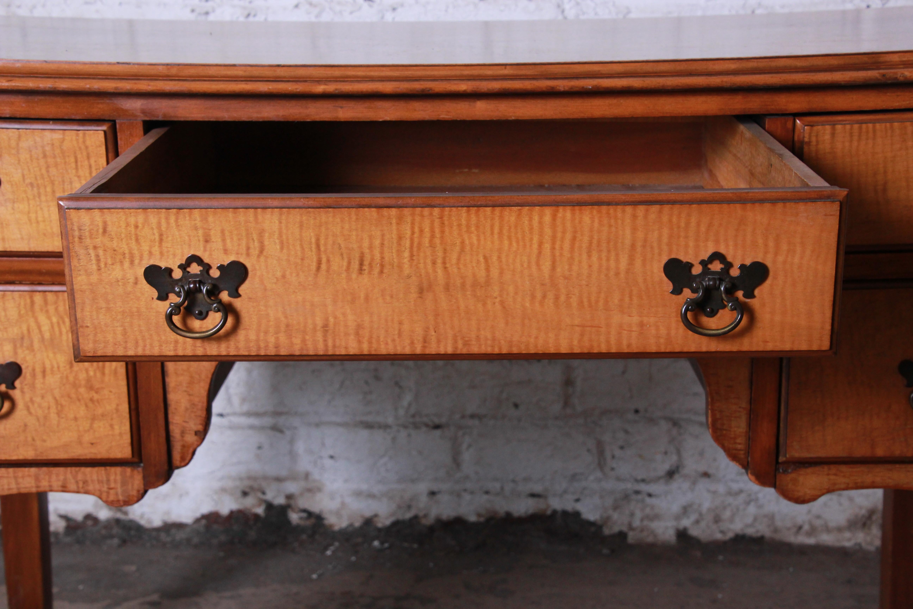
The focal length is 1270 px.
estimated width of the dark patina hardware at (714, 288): 7.8 centimetres.
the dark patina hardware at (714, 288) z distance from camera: 105.5 centimetres.
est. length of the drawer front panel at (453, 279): 63.2 centimetres.
